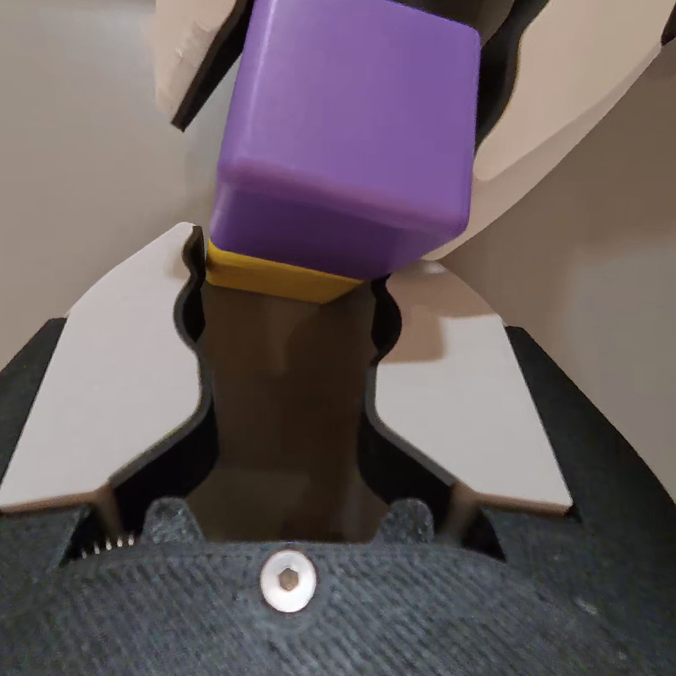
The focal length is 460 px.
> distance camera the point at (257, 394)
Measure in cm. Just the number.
14.5
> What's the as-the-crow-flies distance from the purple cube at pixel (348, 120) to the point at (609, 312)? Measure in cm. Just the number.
15.8
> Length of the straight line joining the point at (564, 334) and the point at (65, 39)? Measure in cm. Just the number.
20.4
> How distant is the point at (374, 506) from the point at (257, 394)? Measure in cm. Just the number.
5.0
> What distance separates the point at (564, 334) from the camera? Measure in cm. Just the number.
18.1
